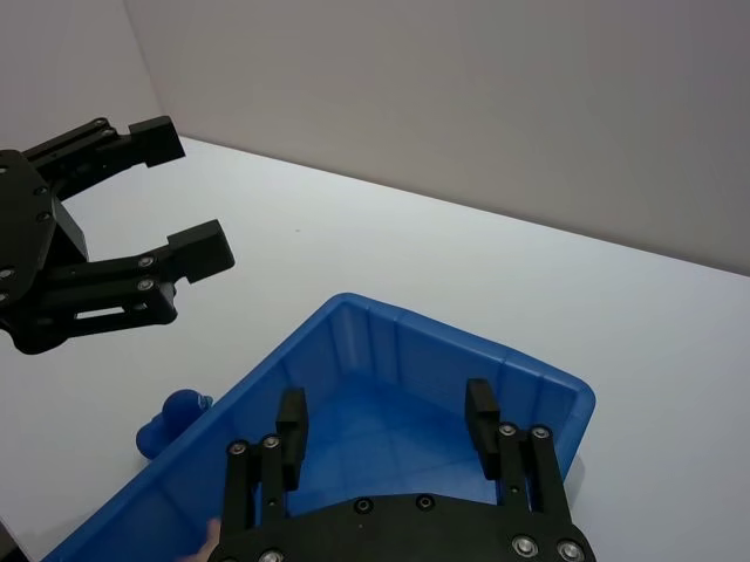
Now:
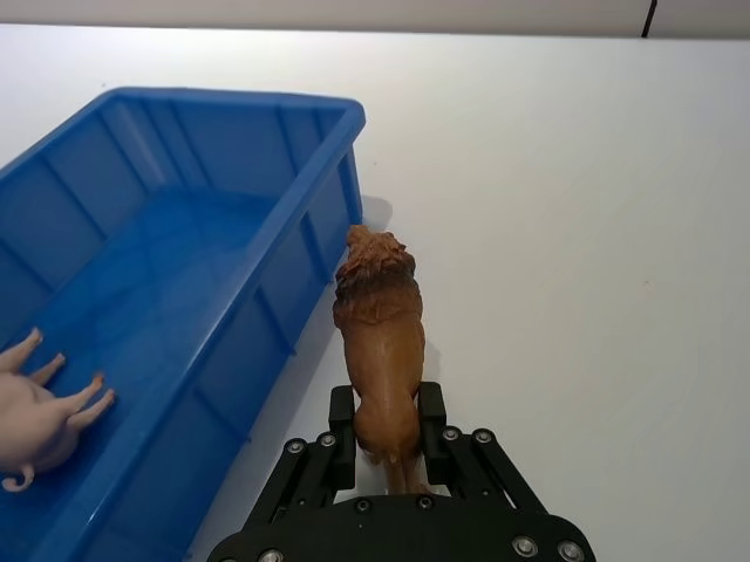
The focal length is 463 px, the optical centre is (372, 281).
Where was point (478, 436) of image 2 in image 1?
on the gripper
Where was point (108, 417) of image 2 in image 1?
out of view
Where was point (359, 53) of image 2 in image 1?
[538, 248]
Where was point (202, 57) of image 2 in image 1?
[385, 218]
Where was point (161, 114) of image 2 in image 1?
[380, 325]
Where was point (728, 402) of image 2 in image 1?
out of view
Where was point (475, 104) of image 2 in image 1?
[666, 347]
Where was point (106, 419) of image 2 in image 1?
out of view
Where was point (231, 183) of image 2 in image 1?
[423, 392]
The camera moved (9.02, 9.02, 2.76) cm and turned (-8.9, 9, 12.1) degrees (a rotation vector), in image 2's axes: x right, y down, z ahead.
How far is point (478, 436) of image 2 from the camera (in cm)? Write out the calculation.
Match in image 1: it moves with the camera, so can't triangulate
Depth by eye ≈ 14.3 cm
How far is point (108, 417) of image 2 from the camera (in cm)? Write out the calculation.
Match in image 1: out of view, so can't triangulate
Depth by eye ≈ 21.5 cm
